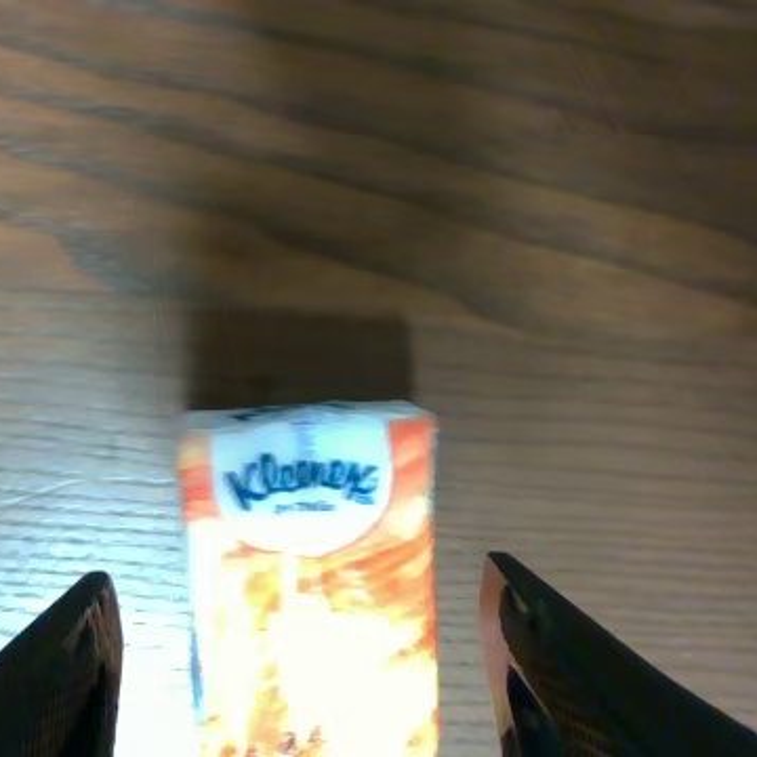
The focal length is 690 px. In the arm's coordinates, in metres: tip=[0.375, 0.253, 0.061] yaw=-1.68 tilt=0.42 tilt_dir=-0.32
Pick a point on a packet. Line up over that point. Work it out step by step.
Packet: pixel (303, 474)
Where the gripper would land: (267, 565)
Gap right in the image ~ 0.006 m
Gap up in the image ~ 0.016 m
Image right, in the arm's axes = (cos(yaw), sin(yaw)) = (cos(-1.68), sin(-1.68)) = (-0.109, -0.994)
Image up, in the arm's axes = (-sin(yaw), cos(yaw)) = (0.994, -0.109)
Move = gap right * image right + gap up * image up = 0.006 * (-0.109, -0.994) + 0.016 * (0.994, -0.109) = (0.015, -0.008) m
Goal = tip + move = (0.375, 0.253) + (0.015, -0.008) = (0.390, 0.245) m
Distance to move = sqrt(0.015**2 + (-0.008)**2) = 0.017 m
Lined up already (within 0.02 m)? 0.017 < 0.02, so yes
